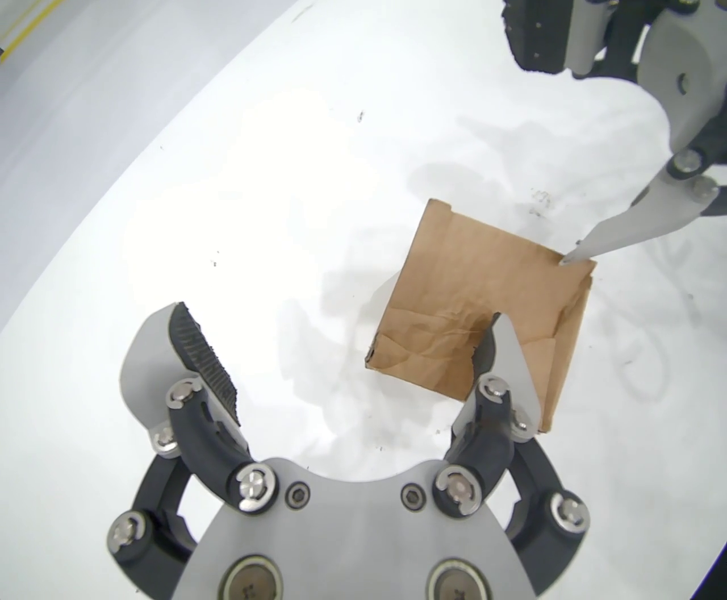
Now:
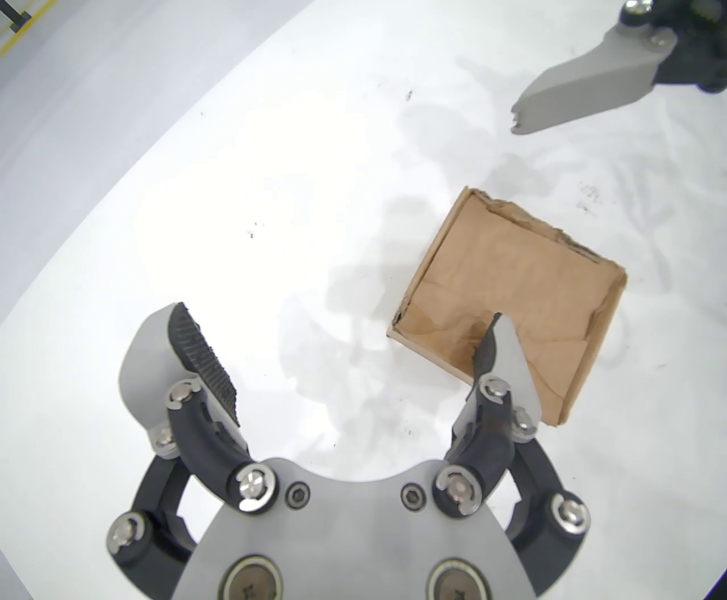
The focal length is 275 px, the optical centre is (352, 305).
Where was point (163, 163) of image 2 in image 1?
[126, 198]
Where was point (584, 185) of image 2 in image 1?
[536, 191]
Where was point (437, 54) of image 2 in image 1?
[385, 75]
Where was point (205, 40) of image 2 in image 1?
[178, 65]
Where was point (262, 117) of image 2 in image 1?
[219, 147]
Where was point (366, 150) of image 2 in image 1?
[321, 173]
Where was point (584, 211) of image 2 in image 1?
[537, 216]
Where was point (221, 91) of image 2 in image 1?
[179, 124]
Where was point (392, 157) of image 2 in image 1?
[346, 178]
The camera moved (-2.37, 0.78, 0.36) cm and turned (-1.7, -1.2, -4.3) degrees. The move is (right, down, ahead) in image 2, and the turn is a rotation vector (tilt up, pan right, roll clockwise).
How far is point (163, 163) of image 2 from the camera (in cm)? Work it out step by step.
Match in image 1: (126, 198)
Lens distortion: too large to triangulate
Depth ≈ 22.9 cm
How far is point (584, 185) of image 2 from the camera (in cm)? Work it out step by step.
Match in image 1: (536, 191)
Lens distortion: too large to triangulate
Depth ≈ 20.4 cm
